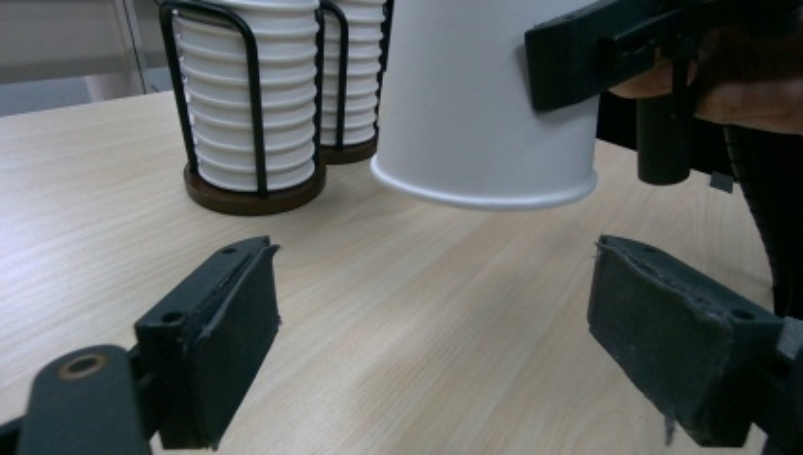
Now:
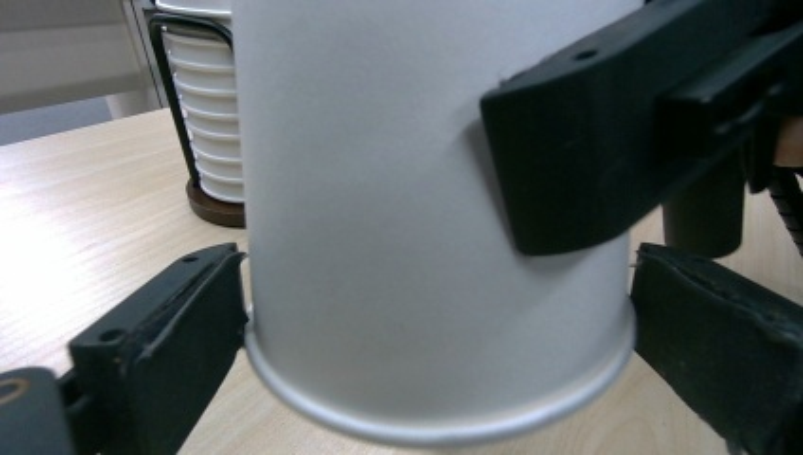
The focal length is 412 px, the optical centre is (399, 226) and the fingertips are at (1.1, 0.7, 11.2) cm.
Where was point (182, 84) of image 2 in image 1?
[189, 68]
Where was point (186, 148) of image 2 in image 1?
[186, 133]
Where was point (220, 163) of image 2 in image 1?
[221, 150]
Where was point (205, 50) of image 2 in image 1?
[215, 37]
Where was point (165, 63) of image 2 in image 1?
[173, 47]
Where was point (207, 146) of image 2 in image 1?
[209, 132]
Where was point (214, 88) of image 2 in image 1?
[222, 75]
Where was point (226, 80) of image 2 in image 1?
[234, 68]
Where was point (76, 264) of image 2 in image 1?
[70, 242]
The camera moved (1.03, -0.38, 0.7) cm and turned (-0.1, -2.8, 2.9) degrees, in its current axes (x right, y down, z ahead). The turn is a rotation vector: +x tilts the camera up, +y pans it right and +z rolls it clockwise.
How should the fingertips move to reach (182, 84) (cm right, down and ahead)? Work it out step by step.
Match in image 1: (189, 68)
Lens distortion: small
Without the rotation = (189, 68) rotated by (0.1, 2.8, -2.9) degrees = (206, 81)
Parallax in x = 206 - 182 = 24 px
Pixels from centre = 206 - 399 = -193 px
Depth = (focal length * move right - pixels from centre * move ahead) / parallax = (412 * 1.03 - (-193) * 0.7) / 24 = (424.36 - (-135.1)) / 24 = 559.46 / 24 = 23.3 cm
Right of the camera = (x - centre x) * depth / focal length = (182 - 399) * 23.3 / 412 = -12.3 cm
Down from the camera = (y - centre y) * depth / focal length = (84 - 226) * 23.3 / 412 = -8.0 cm
From the fingertips = (right, down, depth) - fingertips = (-12.3, -8.0, 23.3) - (1.1, 0.7, 11.2) = (-13.4, -8.7, 12.1) cm
Between the fingers? no
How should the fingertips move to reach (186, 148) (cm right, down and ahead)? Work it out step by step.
Match in image 1: (186, 133)
Lens distortion: small
Without the rotation = (186, 133) rotated by (0.1, 2.8, -2.9) degrees = (207, 145)
Parallax in x = 207 - 186 = 21 px
Pixels from centre = 207 - 399 = -192 px
Depth = (focal length * move right - pixels from centre * move ahead) / parallax = (412 * 1.03 - (-192) * 0.7) / 21 = (424.36 - (-134.4)) / 21 = 558.76 / 21 = 26.6 cm
Right of the camera = (x - centre x) * depth / focal length = (186 - 399) * 26.6 / 412 = -13.8 cm
Down from the camera = (y - centre y) * depth / focal length = (148 - 226) * 26.6 / 412 = -5.0 cm
From the fingertips = (right, down, depth) - fingertips = (-13.8, -5.0, 26.6) - (1.1, 0.7, 11.2) = (-14.9, -5.7, 15.4) cm
Between the fingers? no
